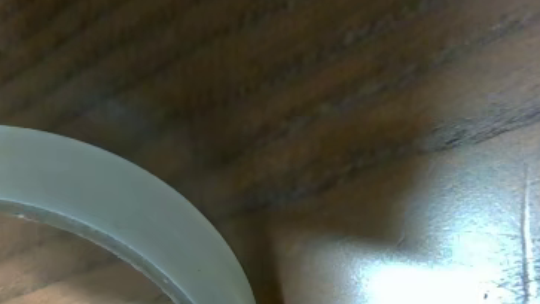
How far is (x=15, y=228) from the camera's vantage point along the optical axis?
0.09 metres

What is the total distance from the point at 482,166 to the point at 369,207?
1.8 cm

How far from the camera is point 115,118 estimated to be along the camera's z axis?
7.9 cm

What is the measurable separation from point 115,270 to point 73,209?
0.075ft

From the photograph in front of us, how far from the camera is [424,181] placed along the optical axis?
79 mm

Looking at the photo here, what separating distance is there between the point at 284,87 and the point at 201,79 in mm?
13

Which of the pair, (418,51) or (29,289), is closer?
(418,51)

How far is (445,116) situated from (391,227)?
0.02 meters

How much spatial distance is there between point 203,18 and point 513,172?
0.05 metres

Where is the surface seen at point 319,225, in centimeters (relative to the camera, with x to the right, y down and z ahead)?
(0.8, 1.3, 8.3)

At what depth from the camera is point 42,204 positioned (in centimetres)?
7.1

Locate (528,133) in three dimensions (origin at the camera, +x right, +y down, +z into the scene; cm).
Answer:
(3.8, -0.3, 7.5)

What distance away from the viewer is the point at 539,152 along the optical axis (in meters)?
0.07

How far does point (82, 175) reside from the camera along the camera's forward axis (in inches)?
2.94

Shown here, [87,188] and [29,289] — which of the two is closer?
[87,188]

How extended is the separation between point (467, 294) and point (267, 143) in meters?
0.04

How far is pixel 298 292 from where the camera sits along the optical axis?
0.09 metres

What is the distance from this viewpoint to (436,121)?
75 mm

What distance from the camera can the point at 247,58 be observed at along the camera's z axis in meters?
0.07

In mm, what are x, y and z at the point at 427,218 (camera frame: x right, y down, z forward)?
(26, 11, 81)
